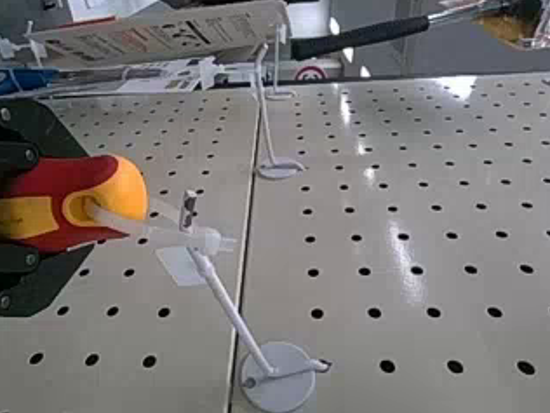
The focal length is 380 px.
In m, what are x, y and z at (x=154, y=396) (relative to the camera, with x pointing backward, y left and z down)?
(-0.164, 0.054, 0.084)

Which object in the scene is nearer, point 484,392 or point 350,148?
point 484,392

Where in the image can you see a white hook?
(223, 298)

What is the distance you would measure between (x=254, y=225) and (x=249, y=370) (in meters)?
0.11

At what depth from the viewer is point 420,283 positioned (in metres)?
0.21

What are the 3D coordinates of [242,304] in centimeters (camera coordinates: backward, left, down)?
(-20.6, 1.8, 5.3)

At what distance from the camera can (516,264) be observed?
0.732 ft

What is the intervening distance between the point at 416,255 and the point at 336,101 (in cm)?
25.7

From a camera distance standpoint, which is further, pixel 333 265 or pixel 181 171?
pixel 181 171

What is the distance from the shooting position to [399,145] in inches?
13.59

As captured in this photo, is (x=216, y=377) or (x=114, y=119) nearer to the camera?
(x=216, y=377)

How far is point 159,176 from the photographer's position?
12.48 inches

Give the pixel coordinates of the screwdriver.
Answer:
(129, 183)

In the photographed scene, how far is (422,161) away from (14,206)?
0.29 m

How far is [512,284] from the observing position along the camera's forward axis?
0.21 metres

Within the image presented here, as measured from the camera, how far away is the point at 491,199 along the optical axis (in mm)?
275

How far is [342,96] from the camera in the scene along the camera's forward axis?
0.45m

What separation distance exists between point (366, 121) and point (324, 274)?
221 mm

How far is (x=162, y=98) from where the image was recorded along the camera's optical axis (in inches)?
18.73
